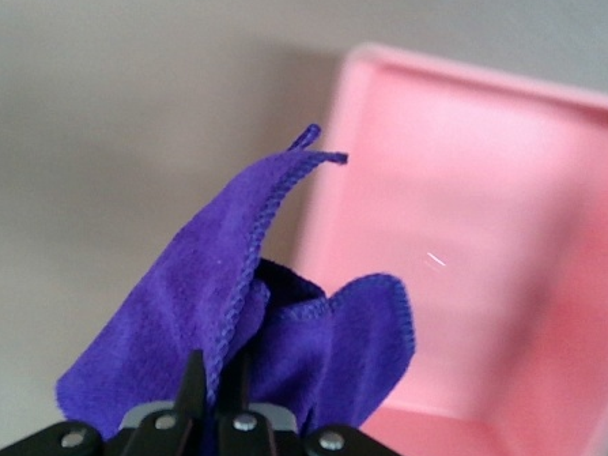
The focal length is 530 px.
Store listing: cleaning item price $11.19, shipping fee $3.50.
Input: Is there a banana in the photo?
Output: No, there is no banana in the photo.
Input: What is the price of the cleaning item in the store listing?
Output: The cleaning item is priced at $11.19.
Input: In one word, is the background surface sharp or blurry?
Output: Blurry
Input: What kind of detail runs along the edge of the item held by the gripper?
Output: A stitched border runs along its edge.
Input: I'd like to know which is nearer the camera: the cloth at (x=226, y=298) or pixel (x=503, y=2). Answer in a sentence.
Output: From the camera's viewpoint, the closer of the cloth at (x=226, y=298) and pixel (x=503, y=2) is the cloth at (x=226, y=298).
